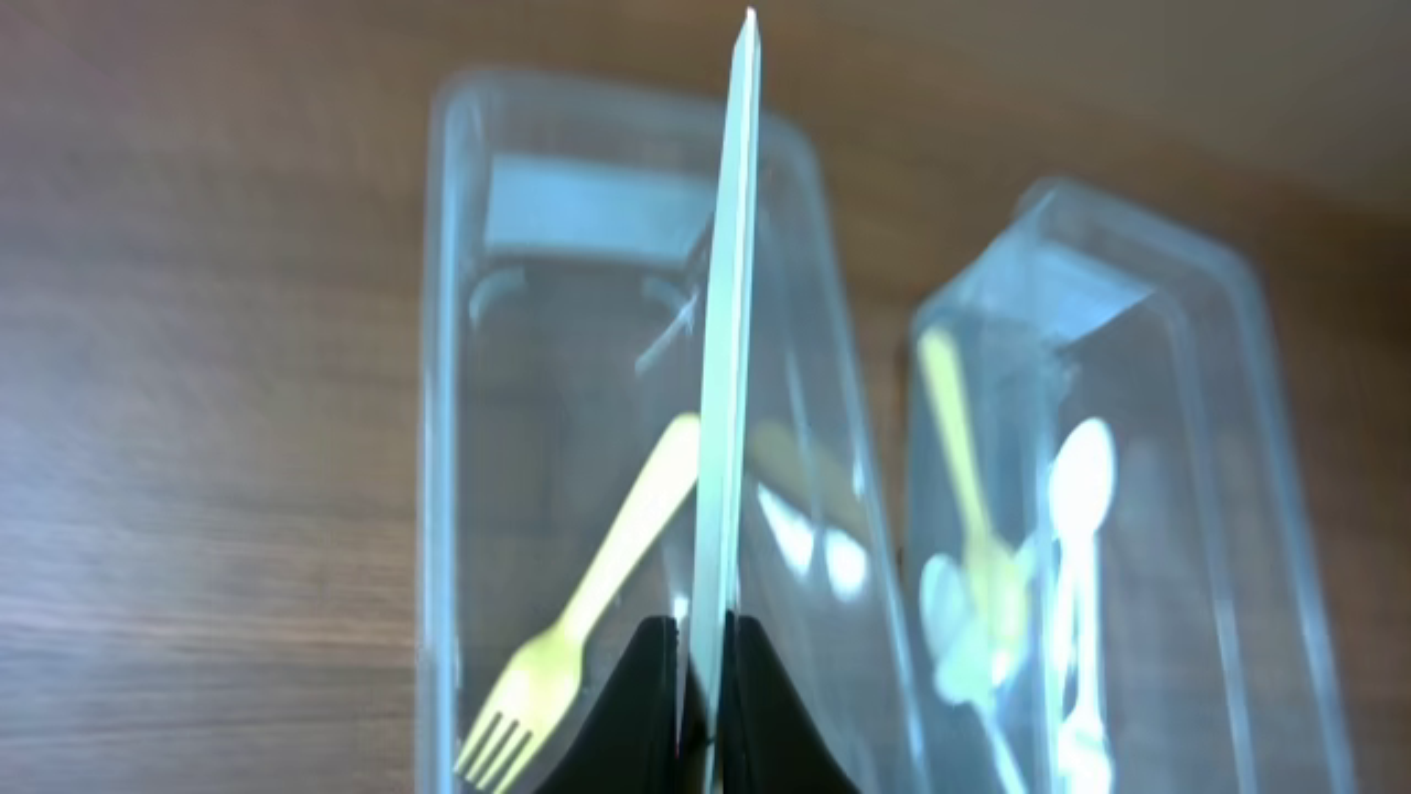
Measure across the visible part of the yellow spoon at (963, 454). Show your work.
True size ≈ 16.9 cm
Edge pixels: (930, 329), (1017, 657)
Size in the image = √((1017 − 930)² + (657 − 329)²) = 339 px
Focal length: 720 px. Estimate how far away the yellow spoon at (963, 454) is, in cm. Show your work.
Depth = focal length × true size ÷ size in the image = 720 × 16.9 ÷ 339 = 35.9 cm
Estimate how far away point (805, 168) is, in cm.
26.7
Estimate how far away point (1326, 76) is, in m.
0.48
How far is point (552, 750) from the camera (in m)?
0.26
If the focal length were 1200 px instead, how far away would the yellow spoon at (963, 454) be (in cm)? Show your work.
Depth = focal length × true size ÷ size in the image = 1200 × 16.9 ÷ 339 = 59.8 cm
